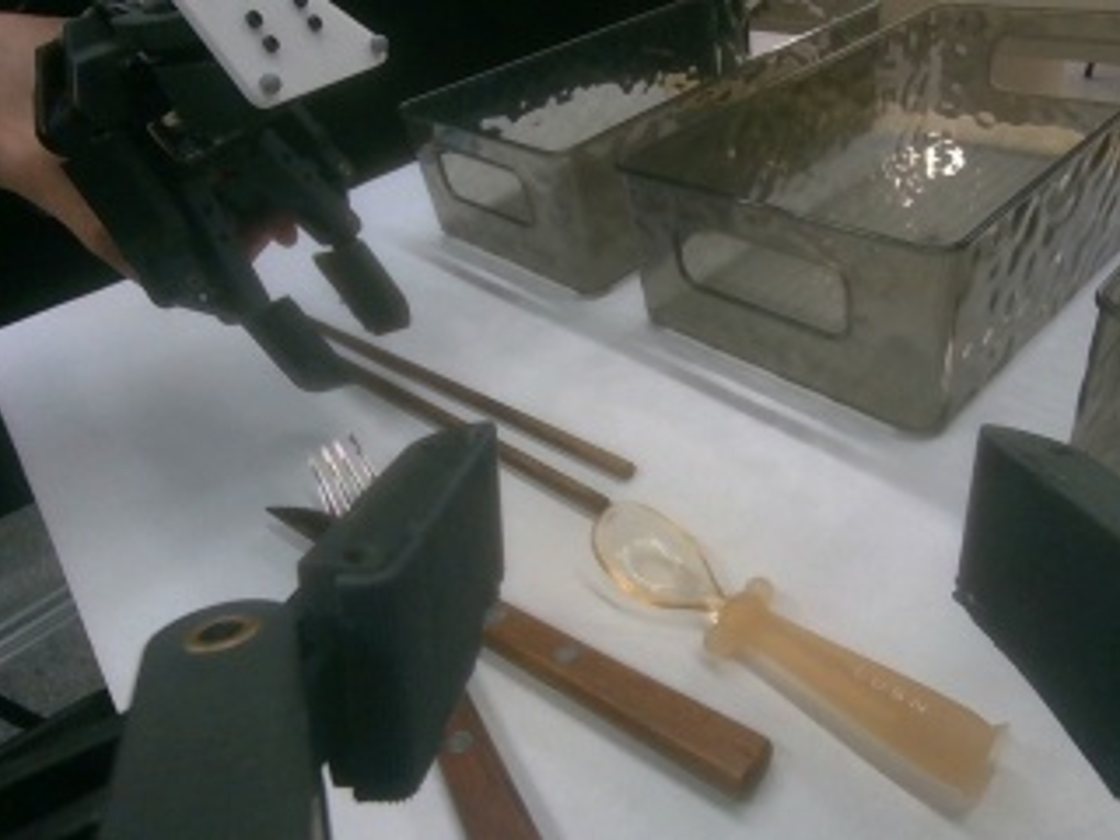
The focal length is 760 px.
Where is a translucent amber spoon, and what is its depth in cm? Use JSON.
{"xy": [915, 733], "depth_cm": 18.1}
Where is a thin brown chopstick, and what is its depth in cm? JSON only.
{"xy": [558, 439], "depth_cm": 29.8}
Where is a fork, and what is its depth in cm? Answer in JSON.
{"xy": [470, 764], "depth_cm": 19.1}
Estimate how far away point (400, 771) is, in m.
0.069
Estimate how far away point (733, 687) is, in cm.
21.0
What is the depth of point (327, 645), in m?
0.066
